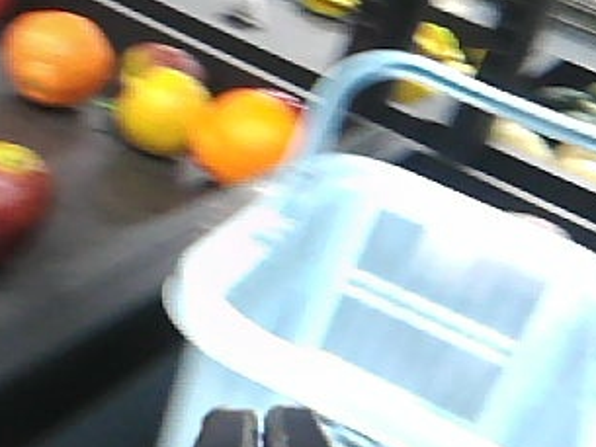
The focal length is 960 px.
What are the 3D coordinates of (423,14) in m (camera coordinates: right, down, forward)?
(0.129, -0.218, 1.016)

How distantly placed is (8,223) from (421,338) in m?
0.275

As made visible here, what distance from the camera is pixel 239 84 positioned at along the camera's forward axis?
1040 mm

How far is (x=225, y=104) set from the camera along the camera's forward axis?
882mm

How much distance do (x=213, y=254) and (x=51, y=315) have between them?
0.384 feet

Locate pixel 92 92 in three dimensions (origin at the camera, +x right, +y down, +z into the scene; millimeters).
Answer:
(-204, -130, 954)

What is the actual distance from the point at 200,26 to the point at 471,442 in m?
0.890

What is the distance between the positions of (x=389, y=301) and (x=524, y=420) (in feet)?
0.371

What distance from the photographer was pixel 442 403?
640 millimetres

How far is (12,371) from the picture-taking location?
0.438 m

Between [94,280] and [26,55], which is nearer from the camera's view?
[94,280]

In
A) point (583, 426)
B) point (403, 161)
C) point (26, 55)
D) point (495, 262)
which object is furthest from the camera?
point (403, 161)

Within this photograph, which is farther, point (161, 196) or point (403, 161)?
point (403, 161)

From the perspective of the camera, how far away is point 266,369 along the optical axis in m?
0.368

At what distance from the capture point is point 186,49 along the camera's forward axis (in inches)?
41.70

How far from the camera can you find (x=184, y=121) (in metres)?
0.884

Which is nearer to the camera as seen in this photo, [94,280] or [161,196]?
[94,280]

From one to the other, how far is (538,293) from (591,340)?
78 mm

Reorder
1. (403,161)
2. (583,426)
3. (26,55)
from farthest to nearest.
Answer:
(403,161)
(26,55)
(583,426)

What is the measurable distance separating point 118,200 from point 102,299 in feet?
0.969

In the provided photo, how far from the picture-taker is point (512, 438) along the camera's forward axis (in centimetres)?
59.0

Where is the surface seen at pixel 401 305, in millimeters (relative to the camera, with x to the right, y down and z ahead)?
(67, 54, 634)

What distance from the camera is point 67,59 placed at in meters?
0.902
